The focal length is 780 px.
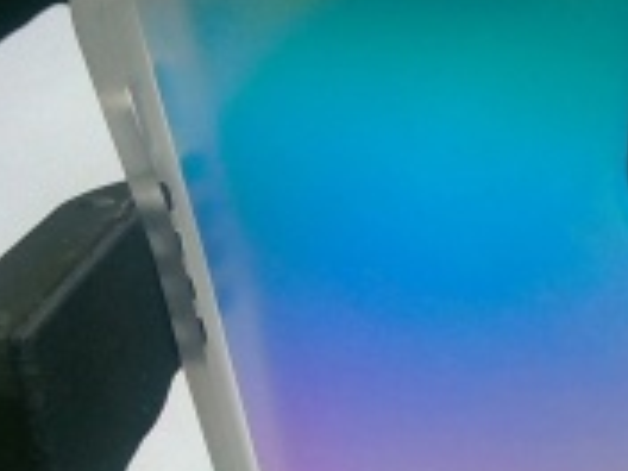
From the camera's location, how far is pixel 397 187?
0.079 m

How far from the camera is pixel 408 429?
97 millimetres

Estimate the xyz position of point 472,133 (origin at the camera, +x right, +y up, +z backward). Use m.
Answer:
(0.016, 0.010, -0.074)

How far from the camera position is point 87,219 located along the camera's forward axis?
88 millimetres

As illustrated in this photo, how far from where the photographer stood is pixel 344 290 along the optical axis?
88 mm

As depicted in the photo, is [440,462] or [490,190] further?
[440,462]

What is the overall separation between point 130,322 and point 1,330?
0.017m

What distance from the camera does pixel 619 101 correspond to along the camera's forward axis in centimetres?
6.9

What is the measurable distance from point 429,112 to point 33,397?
0.147 ft

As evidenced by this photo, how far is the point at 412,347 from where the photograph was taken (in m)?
0.090

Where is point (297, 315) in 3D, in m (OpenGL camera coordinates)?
(-0.002, -0.009, -0.091)

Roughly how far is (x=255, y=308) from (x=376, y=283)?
1.5cm

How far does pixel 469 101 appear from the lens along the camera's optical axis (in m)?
0.072

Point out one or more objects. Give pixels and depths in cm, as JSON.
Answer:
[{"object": "iridescent case", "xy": [497, 312], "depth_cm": 8.5}]

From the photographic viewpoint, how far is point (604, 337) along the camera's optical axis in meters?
0.083

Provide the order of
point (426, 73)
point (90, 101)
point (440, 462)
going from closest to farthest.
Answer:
point (426, 73)
point (440, 462)
point (90, 101)

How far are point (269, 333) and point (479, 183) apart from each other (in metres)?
0.032

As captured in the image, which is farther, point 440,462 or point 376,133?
point 440,462
